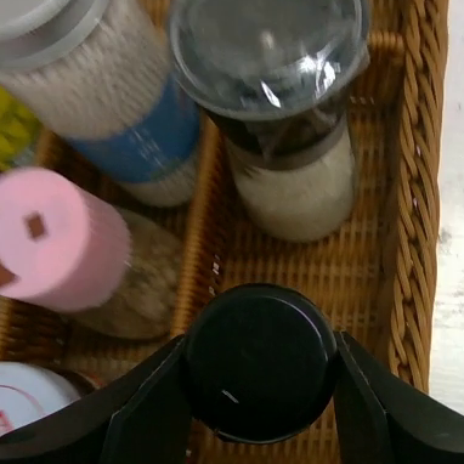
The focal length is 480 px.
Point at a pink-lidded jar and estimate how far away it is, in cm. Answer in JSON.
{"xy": [51, 247], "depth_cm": 16.1}
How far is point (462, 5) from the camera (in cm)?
28.8
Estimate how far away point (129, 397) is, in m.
0.093
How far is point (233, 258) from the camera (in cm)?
26.5
